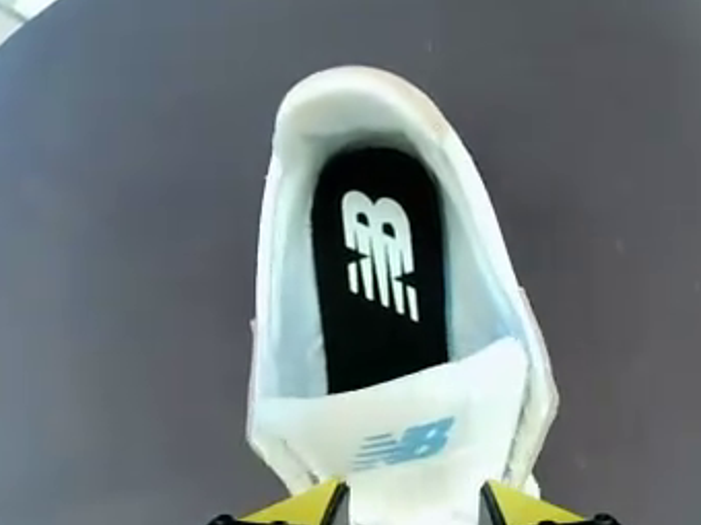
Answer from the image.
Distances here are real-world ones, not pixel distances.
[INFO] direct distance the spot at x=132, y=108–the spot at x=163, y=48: 5.2 centimetres.
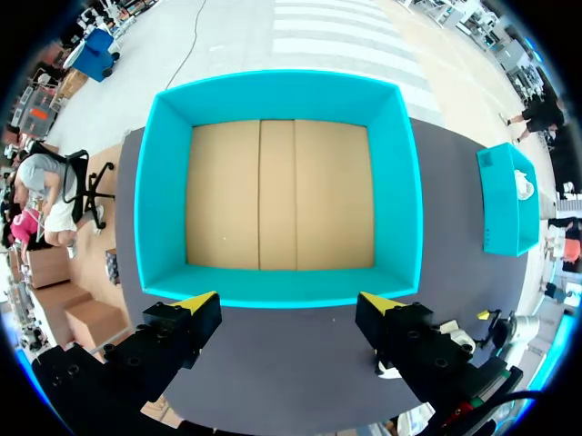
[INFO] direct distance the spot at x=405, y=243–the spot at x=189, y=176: 38.6 centimetres.
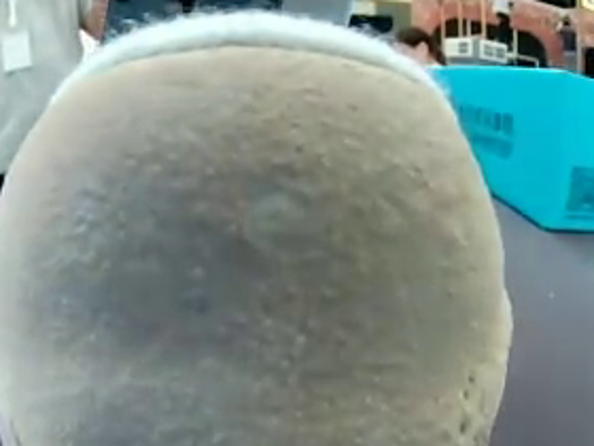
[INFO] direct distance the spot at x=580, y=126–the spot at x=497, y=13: 612.0 centimetres.
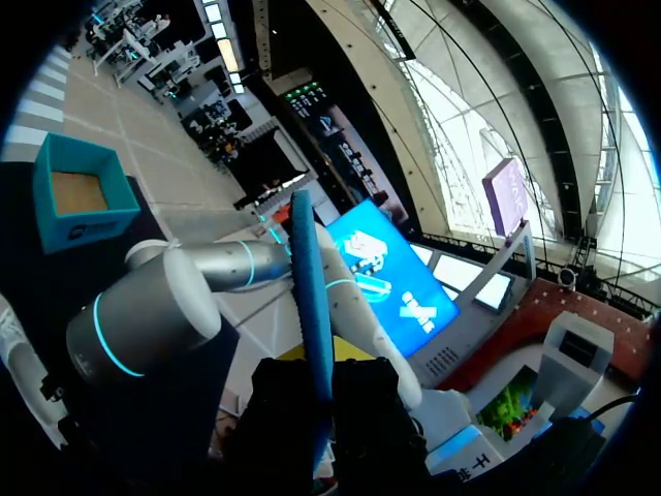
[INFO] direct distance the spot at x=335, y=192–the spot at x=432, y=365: 689.9 centimetres.
